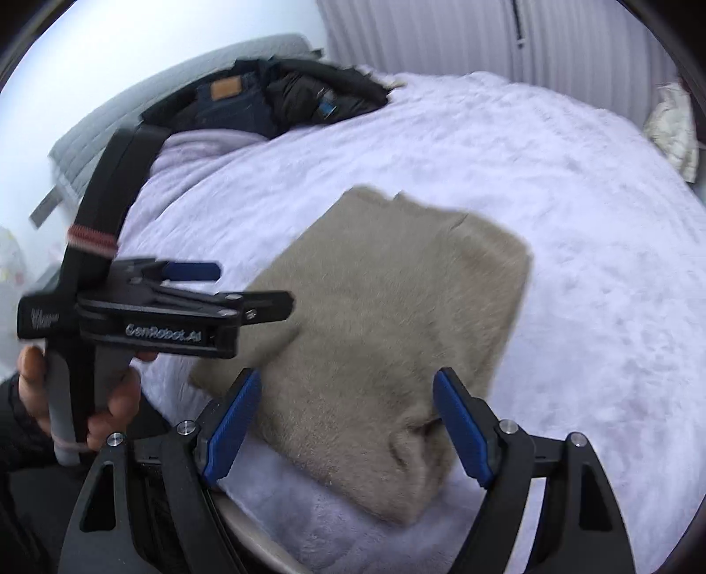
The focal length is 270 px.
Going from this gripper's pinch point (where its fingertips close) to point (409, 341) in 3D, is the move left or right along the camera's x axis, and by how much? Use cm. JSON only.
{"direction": "right", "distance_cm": 3.7}

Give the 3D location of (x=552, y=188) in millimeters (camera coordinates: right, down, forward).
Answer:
(304, -166, 288)

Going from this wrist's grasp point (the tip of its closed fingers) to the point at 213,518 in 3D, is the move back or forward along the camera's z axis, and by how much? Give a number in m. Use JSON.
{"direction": "back", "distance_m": 0.086}

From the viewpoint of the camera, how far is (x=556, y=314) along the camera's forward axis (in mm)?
180

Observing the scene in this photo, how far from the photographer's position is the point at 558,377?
0.15 metres

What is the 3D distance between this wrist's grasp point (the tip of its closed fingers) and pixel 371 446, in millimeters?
45

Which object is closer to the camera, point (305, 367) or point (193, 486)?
point (193, 486)

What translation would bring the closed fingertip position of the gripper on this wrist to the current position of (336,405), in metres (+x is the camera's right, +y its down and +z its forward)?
(-0.006, 0.025, 0.025)

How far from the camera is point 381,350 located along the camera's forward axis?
6.41 inches

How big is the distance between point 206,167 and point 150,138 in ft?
2.26

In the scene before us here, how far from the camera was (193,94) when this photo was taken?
580 millimetres

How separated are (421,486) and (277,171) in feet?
1.87

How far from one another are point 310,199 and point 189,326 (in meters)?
0.33

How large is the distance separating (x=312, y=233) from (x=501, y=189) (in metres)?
0.27

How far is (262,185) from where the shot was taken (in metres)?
0.48

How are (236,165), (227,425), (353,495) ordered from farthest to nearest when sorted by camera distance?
1. (236,165)
2. (353,495)
3. (227,425)

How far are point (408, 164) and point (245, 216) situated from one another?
283 mm

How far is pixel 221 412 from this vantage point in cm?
8.1

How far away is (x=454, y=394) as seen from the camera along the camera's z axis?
9.1 cm

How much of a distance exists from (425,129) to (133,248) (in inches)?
27.89

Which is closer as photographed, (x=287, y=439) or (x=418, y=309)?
(x=287, y=439)

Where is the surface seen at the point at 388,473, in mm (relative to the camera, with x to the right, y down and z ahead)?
(23, 90, 121)

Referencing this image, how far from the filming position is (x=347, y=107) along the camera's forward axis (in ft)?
2.04

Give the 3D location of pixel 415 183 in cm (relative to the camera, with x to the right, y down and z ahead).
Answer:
(10.2, -17.2, 36.1)

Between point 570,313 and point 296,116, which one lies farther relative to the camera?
point 296,116

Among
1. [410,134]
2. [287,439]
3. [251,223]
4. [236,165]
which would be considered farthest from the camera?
[236,165]

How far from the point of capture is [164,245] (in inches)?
16.71
